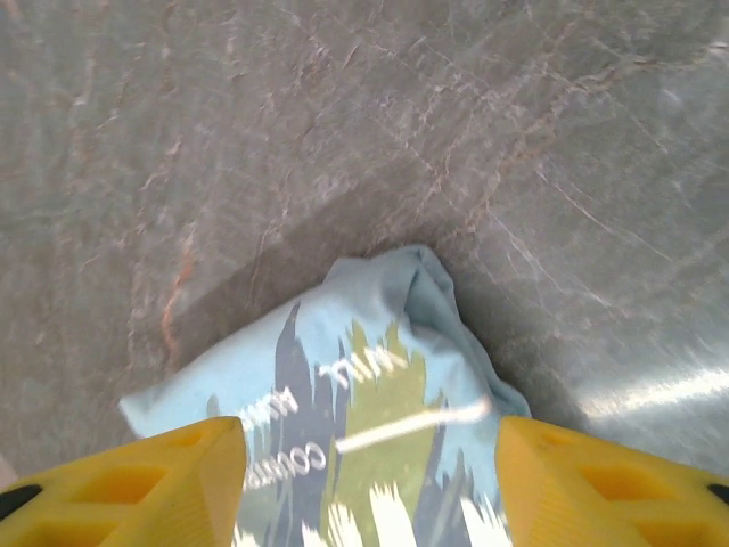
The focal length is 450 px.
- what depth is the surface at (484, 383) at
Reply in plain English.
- Its depth is about 5.9 inches.
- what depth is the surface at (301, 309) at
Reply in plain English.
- Its depth is about 6.7 inches.
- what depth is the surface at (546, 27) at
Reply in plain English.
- Its depth is about 5.2 inches.
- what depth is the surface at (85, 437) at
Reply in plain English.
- Its depth is about 15.8 inches.
